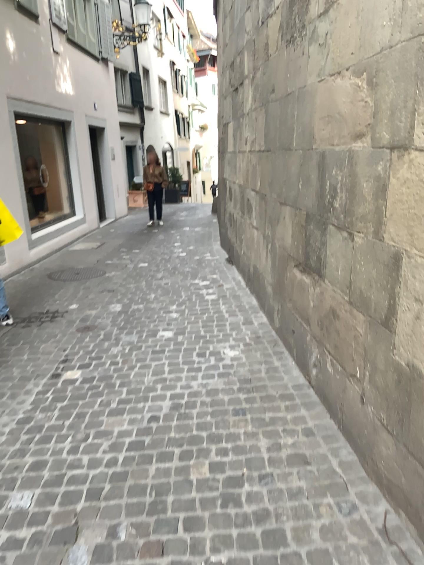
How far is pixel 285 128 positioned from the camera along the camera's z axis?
3158mm

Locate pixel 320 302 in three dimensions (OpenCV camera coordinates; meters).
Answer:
(0.61, 0.14, 2.62)

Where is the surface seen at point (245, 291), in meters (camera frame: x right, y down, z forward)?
(0.35, 0.15, 4.84)

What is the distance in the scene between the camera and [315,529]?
1.78 meters

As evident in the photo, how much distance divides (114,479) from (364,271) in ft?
4.79

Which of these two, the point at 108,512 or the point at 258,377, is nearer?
the point at 108,512

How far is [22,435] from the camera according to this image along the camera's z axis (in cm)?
261

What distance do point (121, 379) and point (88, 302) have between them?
188 cm

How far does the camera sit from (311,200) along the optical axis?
271 cm

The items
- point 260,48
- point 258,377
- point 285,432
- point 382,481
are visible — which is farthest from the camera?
point 260,48

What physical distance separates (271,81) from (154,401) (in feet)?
7.86

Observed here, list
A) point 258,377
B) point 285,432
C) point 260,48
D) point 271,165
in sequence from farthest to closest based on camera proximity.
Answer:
1. point 260,48
2. point 271,165
3. point 258,377
4. point 285,432

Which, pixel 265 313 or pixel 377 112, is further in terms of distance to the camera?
pixel 265 313

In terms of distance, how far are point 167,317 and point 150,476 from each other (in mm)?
2149

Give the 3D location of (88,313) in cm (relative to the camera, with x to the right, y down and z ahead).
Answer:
(-117, 35, 451)

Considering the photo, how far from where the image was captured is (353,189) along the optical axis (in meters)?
2.11

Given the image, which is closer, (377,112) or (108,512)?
(377,112)

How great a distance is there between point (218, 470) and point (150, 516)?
1.25ft

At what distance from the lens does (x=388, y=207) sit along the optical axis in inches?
70.1

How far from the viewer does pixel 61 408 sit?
9.28ft

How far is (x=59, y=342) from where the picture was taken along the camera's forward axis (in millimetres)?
3871

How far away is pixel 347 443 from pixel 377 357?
0.57 m

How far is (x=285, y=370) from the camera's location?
10.1 feet
